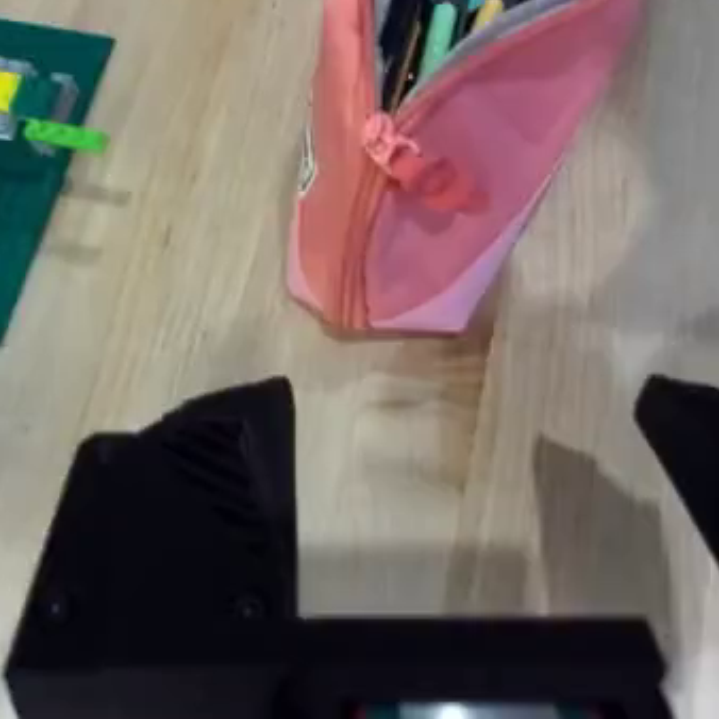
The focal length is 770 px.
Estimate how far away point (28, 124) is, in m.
0.301
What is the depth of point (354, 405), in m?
0.314
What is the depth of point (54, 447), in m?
0.317
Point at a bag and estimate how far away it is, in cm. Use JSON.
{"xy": [428, 175], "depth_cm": 25.2}
